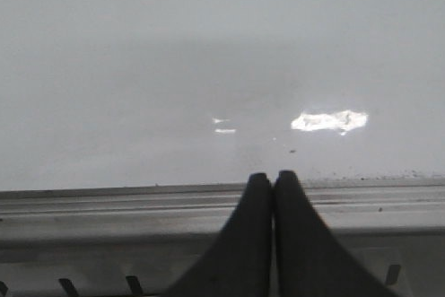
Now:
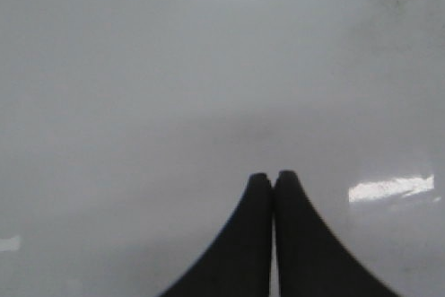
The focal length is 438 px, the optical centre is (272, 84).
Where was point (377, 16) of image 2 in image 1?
out of view
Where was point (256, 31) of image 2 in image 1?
out of view
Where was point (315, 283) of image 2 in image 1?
on the gripper
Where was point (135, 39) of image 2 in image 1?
out of view
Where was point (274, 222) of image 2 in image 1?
on the gripper
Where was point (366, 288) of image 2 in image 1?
on the gripper
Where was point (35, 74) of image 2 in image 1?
out of view
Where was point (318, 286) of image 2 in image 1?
on the gripper
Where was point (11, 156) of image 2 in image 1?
out of view
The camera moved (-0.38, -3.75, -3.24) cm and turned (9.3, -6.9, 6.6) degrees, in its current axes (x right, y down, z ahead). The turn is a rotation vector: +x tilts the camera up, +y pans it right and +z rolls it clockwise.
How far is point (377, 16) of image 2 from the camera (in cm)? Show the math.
Match in image 1: out of view, so can't triangulate
Depth ≈ 21.7 cm
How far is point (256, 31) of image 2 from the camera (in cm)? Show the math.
Match in image 1: out of view, so can't triangulate
Depth ≈ 22.3 cm
